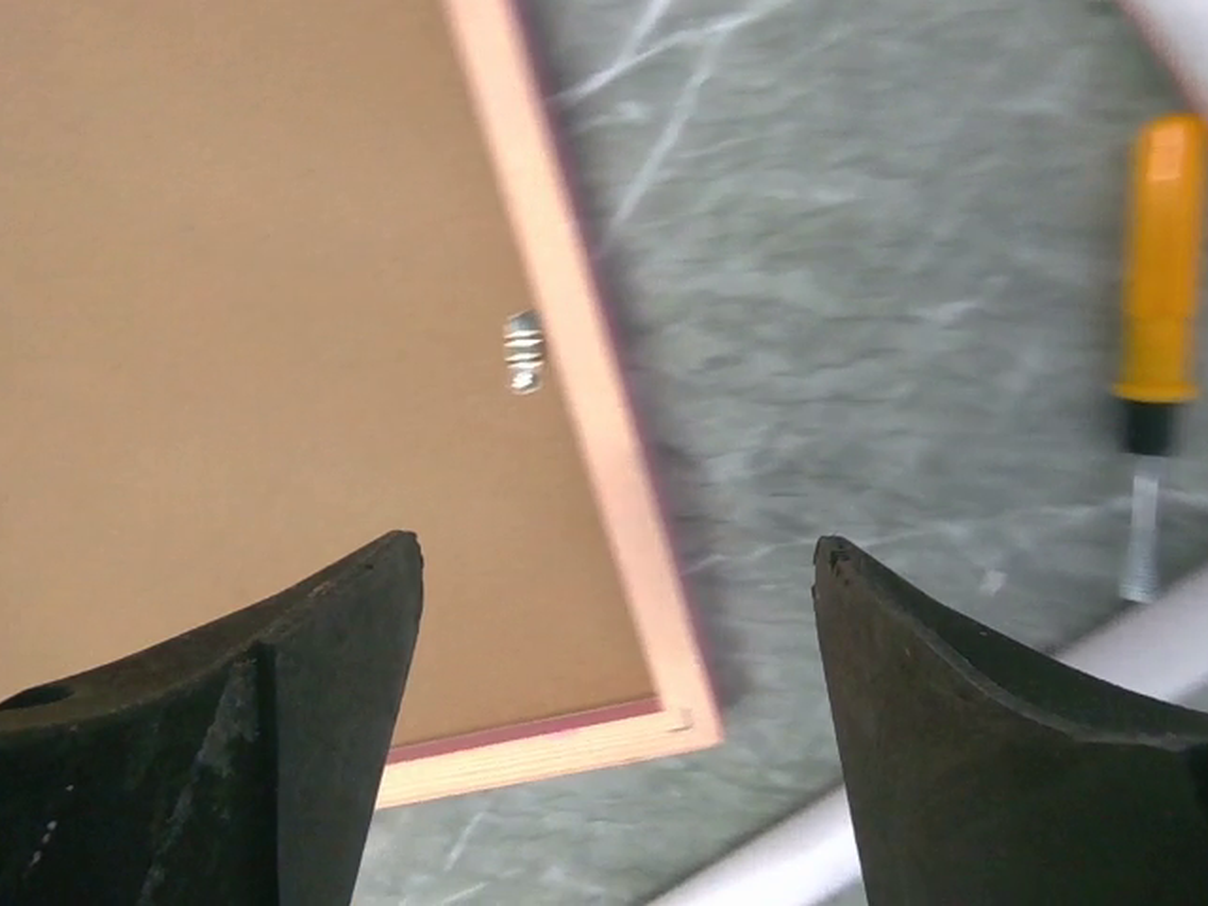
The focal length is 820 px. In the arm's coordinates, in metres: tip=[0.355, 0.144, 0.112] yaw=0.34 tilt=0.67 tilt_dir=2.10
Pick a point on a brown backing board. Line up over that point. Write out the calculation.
Brown backing board: pixel (189, 268)
Going straight down, the gripper lands at: (678, 437)
Offset right in the picture ≈ -0.153 m
Offset up in the picture ≈ 0.051 m
Picture right, in the arm's axes = (cos(yaw), sin(yaw)) = (cos(0.34), sin(0.34)) = (0.943, 0.333)
Picture up, in the arm's axes = (-sin(yaw), cos(yaw)) = (-0.333, 0.943)
Move = offset right × picture right + offset up × picture up = -0.153 × (0.943, 0.333) + 0.051 × (-0.333, 0.943) = (-0.161, -0.003) m
Goal = tip + move = (0.355, 0.144) + (-0.161, -0.003) = (0.194, 0.141) m
Length of the move = √((-0.161)² + (-0.003)²) = 0.161 m
Lined up before the move (within 0.02 m)? 0.161 ≥ 0.02, so no
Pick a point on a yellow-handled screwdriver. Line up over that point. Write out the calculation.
Yellow-handled screwdriver: pixel (1157, 387)
Going straight down, the gripper lands at: (678, 437)
Offset right in the picture ≈ 0.130 m
Offset up in the picture ≈ 0.020 m
Picture right, in the arm's axes = (cos(yaw), sin(yaw)) = (cos(0.34), sin(0.34)) = (0.943, 0.333)
Picture up, in the arm's axes = (-sin(yaw), cos(yaw)) = (-0.333, 0.943)
Move = offset right × picture right + offset up × picture up = 0.130 × (0.943, 0.333) + 0.020 × (-0.333, 0.943) = (0.116, 0.062) m
Goal = tip + move = (0.355, 0.144) + (0.116, 0.062) = (0.471, 0.206) m
Length of the move = √(0.116² + 0.062²) = 0.132 m
Lined up before the move (within 0.02 m)? 0.132 ≥ 0.02, so no
